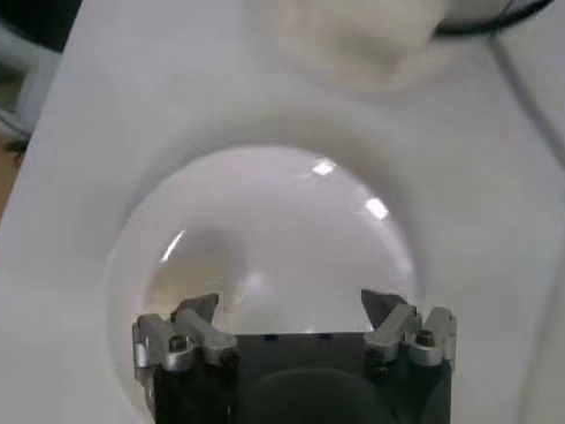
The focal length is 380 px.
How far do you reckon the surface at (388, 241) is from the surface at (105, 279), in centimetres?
26.6

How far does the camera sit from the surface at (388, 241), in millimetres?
360

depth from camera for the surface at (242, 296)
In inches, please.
14.0

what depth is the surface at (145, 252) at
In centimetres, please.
35.0

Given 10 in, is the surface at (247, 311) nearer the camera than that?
no

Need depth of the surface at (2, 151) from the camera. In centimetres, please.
90.4

